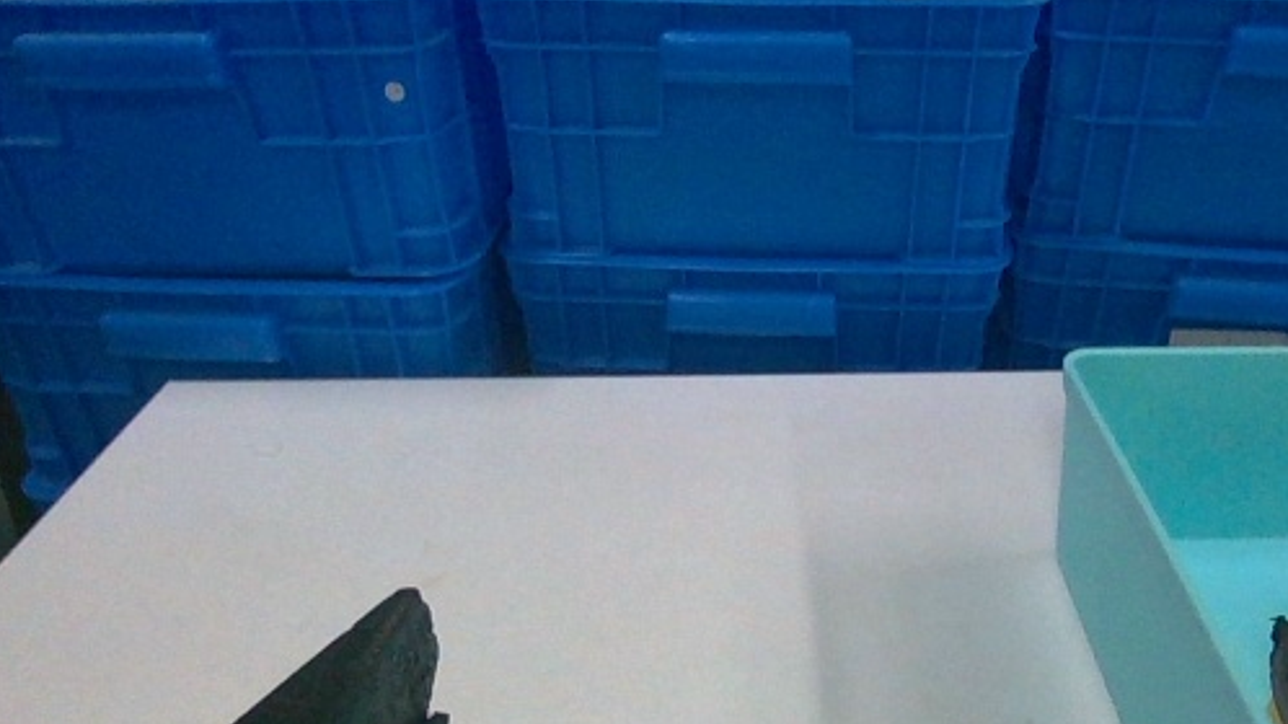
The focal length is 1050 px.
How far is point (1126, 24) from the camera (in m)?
0.59
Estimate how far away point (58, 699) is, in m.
0.40
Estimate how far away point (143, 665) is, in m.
0.42
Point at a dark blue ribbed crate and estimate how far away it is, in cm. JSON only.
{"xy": [86, 347], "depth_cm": 61.5}
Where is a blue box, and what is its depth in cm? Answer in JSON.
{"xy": [810, 120], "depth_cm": 58.2}
